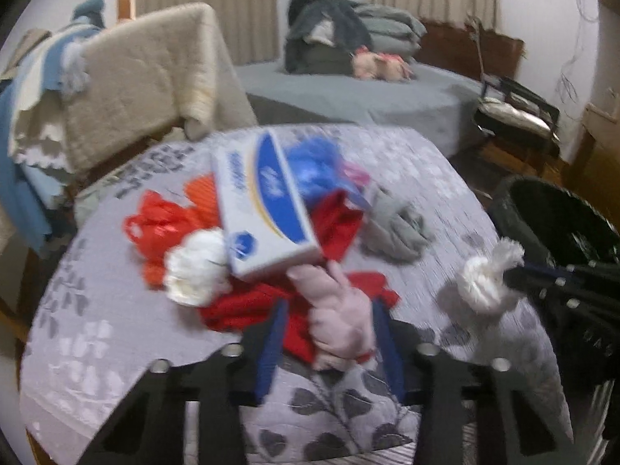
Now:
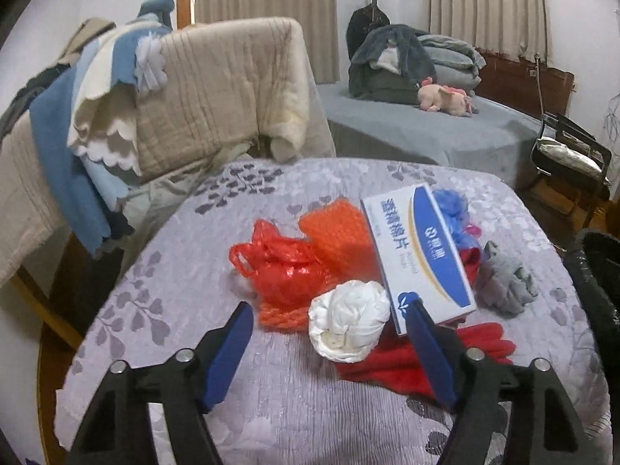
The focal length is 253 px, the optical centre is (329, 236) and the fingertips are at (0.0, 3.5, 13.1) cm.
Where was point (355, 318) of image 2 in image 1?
[193, 261]
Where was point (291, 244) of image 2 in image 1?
[163, 207]
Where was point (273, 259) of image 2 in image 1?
[149, 222]
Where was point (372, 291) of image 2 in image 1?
[209, 235]
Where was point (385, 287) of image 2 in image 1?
[224, 231]
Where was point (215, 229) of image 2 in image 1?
[129, 209]
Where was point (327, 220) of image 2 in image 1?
[208, 184]
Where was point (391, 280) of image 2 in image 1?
[229, 223]
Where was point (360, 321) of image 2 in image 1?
[196, 263]
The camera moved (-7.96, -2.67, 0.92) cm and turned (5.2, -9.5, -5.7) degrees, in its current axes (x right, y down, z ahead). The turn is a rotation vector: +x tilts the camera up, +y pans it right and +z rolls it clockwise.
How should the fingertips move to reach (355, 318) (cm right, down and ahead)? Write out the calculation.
Same point in image 1: (193, 261)
Lens distortion: too large to triangulate
Depth by eye ≈ 14.4 cm
Right of the camera ≈ 1.6 cm
Down from the camera ≈ 4.8 cm
From the fingertips = (right, down, depth) − fingertips = (1.6, 4.8, 14.4) − (0.0, 3.5, 13.1) = (1.6, 1.3, 1.3) cm
Between the fingers? maybe
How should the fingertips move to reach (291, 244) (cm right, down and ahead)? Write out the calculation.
Same point in image 1: (163, 207)
Lens distortion: too large to triangulate
Depth by eye ≈ 20.0 cm
Right of the camera = (x − centre x) × depth / focal length = (291 − 329) × 20.0 / 253 = -3.0 cm
Down from the camera = (y − centre y) × depth / focal length = (244 − 236) × 20.0 / 253 = 0.6 cm
From the fingertips = (right, down, depth) − fingertips = (-3.0, 0.6, 20.0) − (0.0, 3.5, 13.1) = (-3.0, -2.9, 6.9) cm
Between the fingers? no
